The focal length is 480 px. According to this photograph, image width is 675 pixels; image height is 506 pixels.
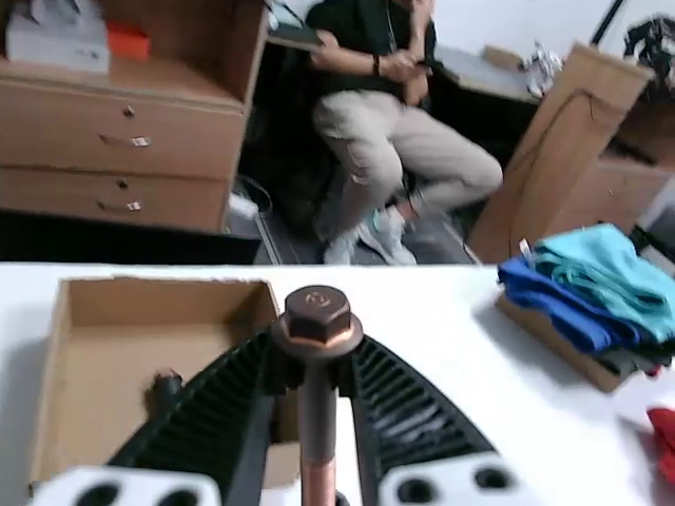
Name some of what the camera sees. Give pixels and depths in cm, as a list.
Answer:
- copper bolt (317, 316): 11.3 cm
- box (84, 358): 34.8 cm

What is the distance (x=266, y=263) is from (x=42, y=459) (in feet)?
4.71

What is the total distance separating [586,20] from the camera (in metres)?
2.39

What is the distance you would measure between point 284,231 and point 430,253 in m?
0.66

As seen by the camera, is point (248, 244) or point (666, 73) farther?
point (666, 73)

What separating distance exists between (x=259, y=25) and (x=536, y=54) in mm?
1429

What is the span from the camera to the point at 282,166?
84.50 inches

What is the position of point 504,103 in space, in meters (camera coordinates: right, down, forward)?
(0.735, -0.658, 2.110)

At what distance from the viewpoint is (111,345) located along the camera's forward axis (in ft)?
1.19

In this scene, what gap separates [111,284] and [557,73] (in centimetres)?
206.8

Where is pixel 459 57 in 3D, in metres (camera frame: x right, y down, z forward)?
(0.549, -0.885, 2.165)

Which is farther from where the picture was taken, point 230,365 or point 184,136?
point 184,136

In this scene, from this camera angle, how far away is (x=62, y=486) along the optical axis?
71mm

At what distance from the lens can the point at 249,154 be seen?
83.83 inches

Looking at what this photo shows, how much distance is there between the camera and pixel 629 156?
189.8 centimetres

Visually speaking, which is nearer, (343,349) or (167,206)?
(343,349)

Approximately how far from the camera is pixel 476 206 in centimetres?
242.0

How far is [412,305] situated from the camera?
51.6 cm
